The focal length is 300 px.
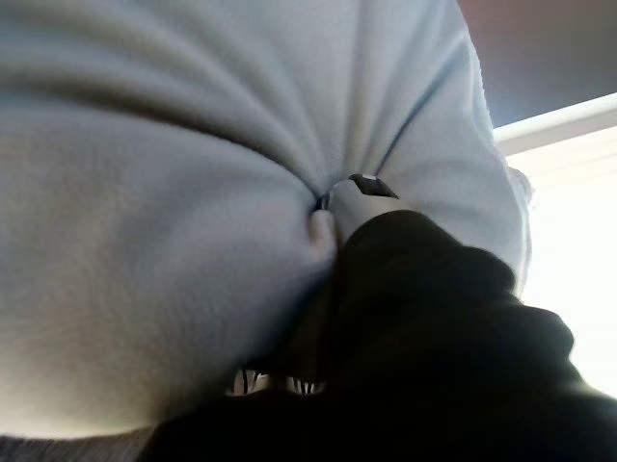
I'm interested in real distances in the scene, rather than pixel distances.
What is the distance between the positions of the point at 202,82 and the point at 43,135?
33 millimetres

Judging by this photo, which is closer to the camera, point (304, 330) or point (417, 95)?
point (304, 330)

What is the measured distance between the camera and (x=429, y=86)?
0.321ft

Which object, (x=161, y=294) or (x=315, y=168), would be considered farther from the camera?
(x=315, y=168)

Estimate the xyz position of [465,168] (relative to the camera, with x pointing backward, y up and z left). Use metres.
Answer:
(-0.092, 0.021, -0.049)

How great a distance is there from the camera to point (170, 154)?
0.061 m

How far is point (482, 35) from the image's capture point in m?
0.689

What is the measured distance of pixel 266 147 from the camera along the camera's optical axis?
0.252ft

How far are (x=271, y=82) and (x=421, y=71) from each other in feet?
0.173

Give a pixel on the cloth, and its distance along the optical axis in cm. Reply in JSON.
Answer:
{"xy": [194, 193], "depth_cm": 6.2}

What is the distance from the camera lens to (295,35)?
80 mm

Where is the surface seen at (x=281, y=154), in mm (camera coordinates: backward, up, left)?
(-79, 22, 7)

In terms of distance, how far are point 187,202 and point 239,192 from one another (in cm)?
1.1

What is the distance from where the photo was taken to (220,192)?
6.4 cm

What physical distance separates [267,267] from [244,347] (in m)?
0.018

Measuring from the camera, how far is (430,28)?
0.097 meters

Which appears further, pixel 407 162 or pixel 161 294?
pixel 407 162

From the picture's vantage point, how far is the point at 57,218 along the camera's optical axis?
51 millimetres
